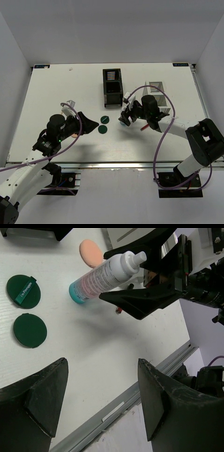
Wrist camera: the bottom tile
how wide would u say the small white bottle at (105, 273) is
About 4.2 cm.
